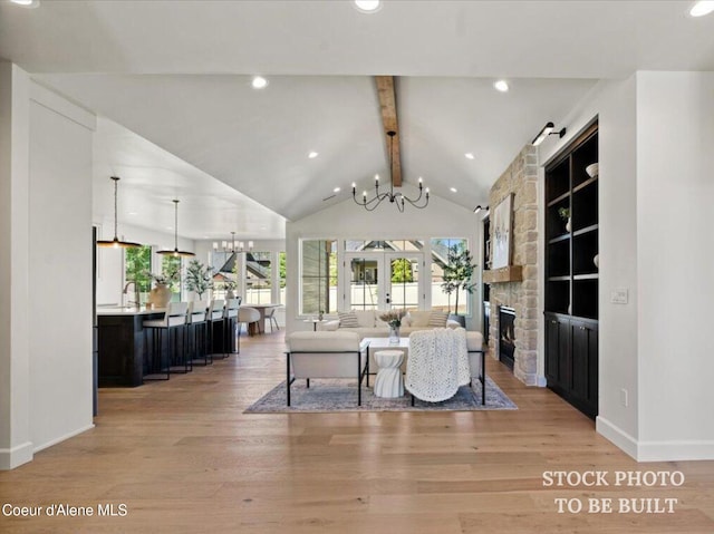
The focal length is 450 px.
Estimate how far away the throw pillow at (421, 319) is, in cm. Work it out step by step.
Endpoints: (409, 316), (430, 316)
Physical size ~ 35.2 cm
Size in pixels = 430 - 409 = 21 px
Distance = focal length * physical size / size in pixels = 450 * 35.2 / 21 = 754.3 cm
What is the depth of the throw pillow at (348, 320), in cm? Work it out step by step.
Endpoints: (338, 319), (358, 319)
Physical size ~ 31.3 cm
Size in pixels = 358 - 338 = 20 px
Distance = focal length * physical size / size in pixels = 450 * 31.3 / 20 = 704.2 cm
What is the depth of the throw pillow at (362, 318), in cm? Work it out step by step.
Endpoints: (351, 311), (375, 311)
Physical size ~ 39.1 cm
Size in pixels = 375 - 351 = 24 px
Distance = focal length * physical size / size in pixels = 450 * 39.1 / 24 = 733.1 cm
